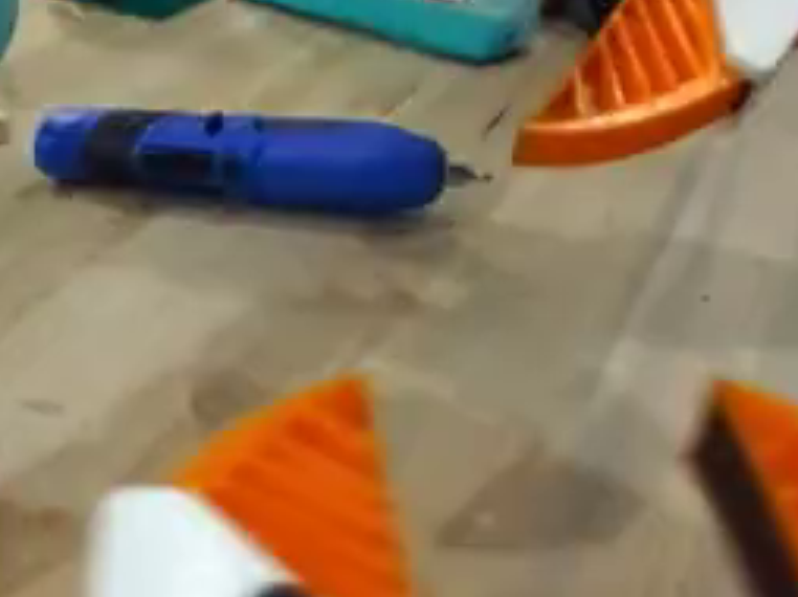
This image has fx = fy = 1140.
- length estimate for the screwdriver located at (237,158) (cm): 20
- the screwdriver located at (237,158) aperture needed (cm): 4
